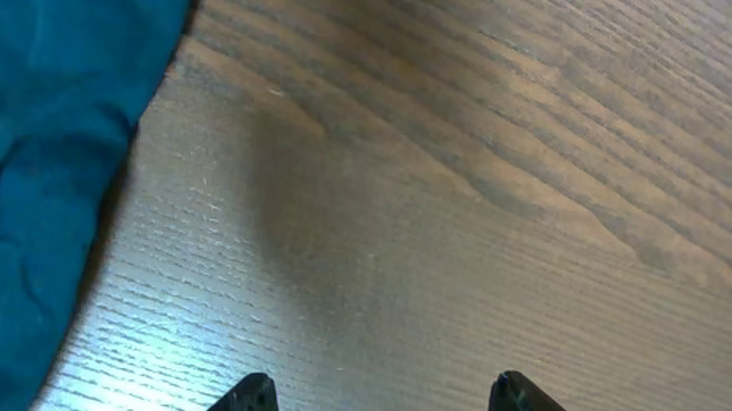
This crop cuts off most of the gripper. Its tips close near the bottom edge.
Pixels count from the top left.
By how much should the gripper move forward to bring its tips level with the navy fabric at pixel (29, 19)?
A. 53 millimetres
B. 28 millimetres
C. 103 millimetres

C.

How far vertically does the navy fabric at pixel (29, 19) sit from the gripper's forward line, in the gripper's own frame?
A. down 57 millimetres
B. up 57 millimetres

B.

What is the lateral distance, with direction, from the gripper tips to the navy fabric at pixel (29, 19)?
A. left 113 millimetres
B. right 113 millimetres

A.

